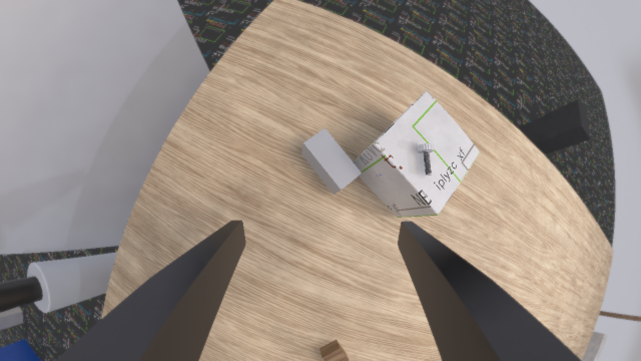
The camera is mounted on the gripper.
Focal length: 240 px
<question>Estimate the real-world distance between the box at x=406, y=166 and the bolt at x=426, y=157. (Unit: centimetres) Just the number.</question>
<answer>2</answer>
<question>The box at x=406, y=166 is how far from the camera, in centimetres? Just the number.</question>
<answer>19</answer>
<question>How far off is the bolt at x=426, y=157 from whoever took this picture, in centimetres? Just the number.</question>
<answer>19</answer>
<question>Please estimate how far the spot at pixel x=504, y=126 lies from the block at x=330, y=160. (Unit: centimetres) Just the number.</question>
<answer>34</answer>
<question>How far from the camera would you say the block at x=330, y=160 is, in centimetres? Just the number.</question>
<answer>23</answer>
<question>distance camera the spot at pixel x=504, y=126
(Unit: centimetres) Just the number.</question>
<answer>33</answer>
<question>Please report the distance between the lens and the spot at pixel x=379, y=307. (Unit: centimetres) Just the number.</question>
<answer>26</answer>
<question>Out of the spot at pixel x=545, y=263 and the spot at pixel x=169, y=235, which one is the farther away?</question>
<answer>spot at pixel x=545, y=263</answer>
